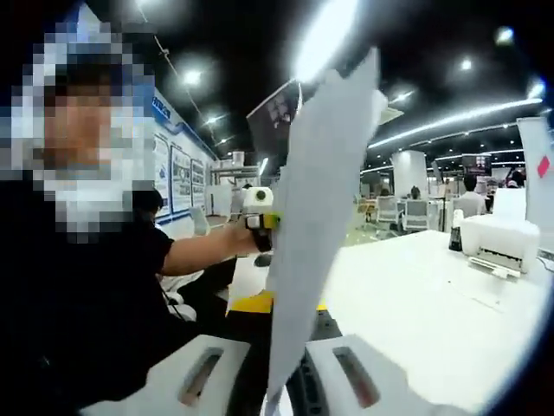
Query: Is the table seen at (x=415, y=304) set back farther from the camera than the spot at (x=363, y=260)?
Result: Nope
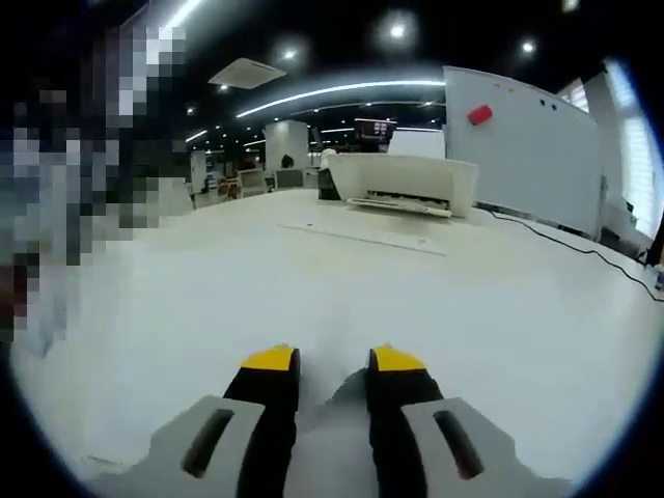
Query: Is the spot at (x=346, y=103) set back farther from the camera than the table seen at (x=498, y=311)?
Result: Yep
